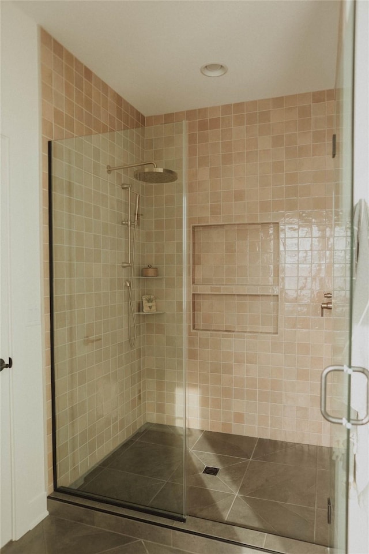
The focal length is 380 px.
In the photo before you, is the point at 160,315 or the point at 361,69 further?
the point at 160,315

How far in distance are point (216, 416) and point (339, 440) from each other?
224 cm

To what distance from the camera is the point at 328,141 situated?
10.2 ft

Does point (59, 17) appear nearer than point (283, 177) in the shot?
Yes

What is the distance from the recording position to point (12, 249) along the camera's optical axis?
6.74 ft

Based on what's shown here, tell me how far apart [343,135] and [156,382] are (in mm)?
1560

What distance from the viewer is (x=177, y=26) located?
2.27 metres

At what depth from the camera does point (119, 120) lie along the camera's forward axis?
3.17 m

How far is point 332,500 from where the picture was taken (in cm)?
175

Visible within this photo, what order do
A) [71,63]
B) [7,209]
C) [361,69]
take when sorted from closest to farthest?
[361,69]
[7,209]
[71,63]

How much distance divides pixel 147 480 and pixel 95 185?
1785mm

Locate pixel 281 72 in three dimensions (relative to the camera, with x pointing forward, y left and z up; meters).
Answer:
(2.83, -0.71, 1.51)

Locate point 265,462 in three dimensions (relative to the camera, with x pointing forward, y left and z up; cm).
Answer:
(284, -60, -137)

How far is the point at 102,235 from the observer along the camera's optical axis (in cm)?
236

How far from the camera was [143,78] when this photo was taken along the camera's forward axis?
2.89 m

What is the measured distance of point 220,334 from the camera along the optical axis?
341 centimetres

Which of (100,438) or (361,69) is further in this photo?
(100,438)

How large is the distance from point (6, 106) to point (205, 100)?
1814 mm

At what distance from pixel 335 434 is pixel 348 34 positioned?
55.8 inches

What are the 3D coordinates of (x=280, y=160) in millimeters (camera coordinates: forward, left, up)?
(3234, -810, 980)

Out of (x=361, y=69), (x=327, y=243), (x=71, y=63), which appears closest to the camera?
(x=361, y=69)

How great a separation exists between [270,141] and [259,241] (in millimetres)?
854

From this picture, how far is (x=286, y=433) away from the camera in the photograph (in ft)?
10.5
